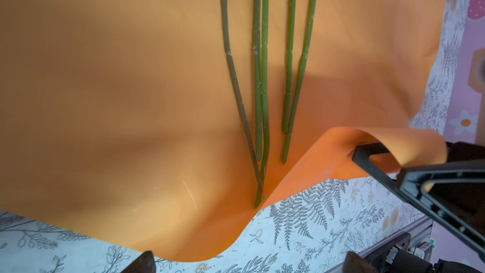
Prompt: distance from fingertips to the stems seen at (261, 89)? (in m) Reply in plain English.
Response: Straight-line range from the fingertips to the stems seen at (261, 89): 0.131 m.

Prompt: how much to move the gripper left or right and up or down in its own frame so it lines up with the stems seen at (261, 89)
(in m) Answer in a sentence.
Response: Aligning the claw with the stems seen at (261, 89) in the gripper's frame takes 0.012 m to the right and 0.055 m up.

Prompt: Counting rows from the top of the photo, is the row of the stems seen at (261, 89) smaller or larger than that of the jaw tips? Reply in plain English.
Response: The row number is smaller for the stems seen at (261, 89).

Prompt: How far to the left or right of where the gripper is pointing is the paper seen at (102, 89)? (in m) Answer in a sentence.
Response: Relative to the jaws, the side-to-side position of the paper seen at (102, 89) is 0.087 m to the left.

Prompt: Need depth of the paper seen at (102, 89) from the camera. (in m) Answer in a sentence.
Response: The distance between the camera and the paper seen at (102, 89) comes out to 0.115 m.

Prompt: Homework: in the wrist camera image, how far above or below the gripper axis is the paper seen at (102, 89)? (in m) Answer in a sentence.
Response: The TCP, moving up or down in the tool frame to center on the paper seen at (102, 89), needs to go 0.066 m up.

